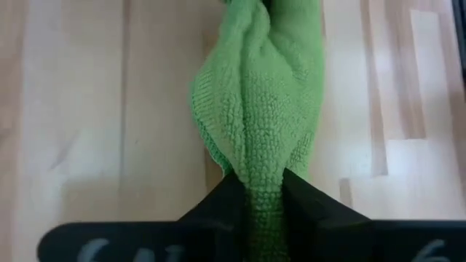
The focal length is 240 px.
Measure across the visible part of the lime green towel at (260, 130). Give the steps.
True size ≈ 5.4 cm
Endpoints: (200, 130), (314, 130)
Apparent size = 314 - 200 = 114 px
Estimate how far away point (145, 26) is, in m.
0.131
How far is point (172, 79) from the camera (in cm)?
13.2
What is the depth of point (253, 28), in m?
0.117
